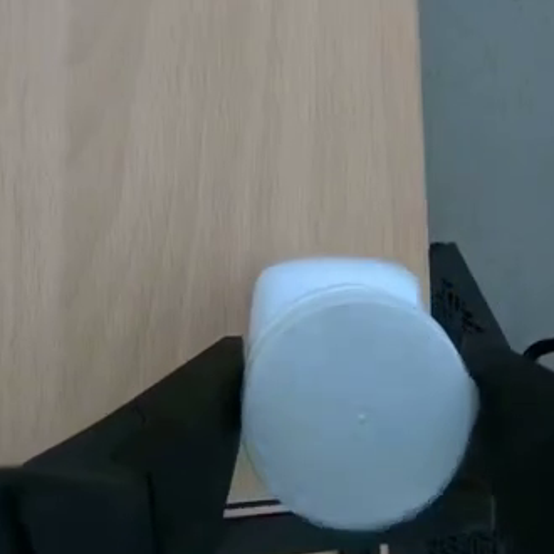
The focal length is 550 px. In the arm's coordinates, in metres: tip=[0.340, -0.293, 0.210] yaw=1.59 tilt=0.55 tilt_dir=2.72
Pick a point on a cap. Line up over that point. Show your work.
Cap: pixel (264, 361)
Spot straight below the gripper: (352, 356)
Error right in the image ≈ -0.021 m
Error up in the image ≈ -0.001 m
Image right, in the arm's axes = (cos(yaw), sin(yaw)) = (cos(1.59), sin(1.59)) = (-0.019, 1.000)
Image up, in the arm's axes = (-sin(yaw), cos(yaw)) = (-1.000, -0.019)
Move = error right × image right + error up × image up = -0.021 × (-0.019, 1.000) + (-0.001) × (-1.000, -0.019) = (0.001, -0.021) m
Goal = tip + move = (0.340, -0.293) + (0.001, -0.021) = (0.341, -0.314) m
Distance to move = √(0.001² + (-0.021)²) = 0.021 m
Lined up already (within 0.02 m)? 0.021 ≥ 0.02, so no
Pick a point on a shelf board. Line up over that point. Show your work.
Shelf board: pixel (12, 160)
Spot straight below the gripper: (352, 356)
Error right in the image ≈ -0.083 m
Error up in the image ≈ 0.056 m
Image right, in the arm's axes = (cos(yaw), sin(yaw)) = (cos(1.59), sin(1.59)) = (-0.019, 1.000)
Image up, in the arm's axes = (-sin(yaw), cos(yaw)) = (-1.000, -0.019)
Move = error right × image right + error up × image up = -0.083 × (-0.019, 1.000) + 0.056 × (-1.000, -0.019) = (-0.054, -0.084) m
Goal = tip + move = (0.340, -0.293) + (-0.054, -0.084) = (0.286, -0.377) m
Distance to move = √((-0.054)² + (-0.084)²) = 0.100 m
Lined up already (within 0.02 m)? 0.100 ≥ 0.02, so no
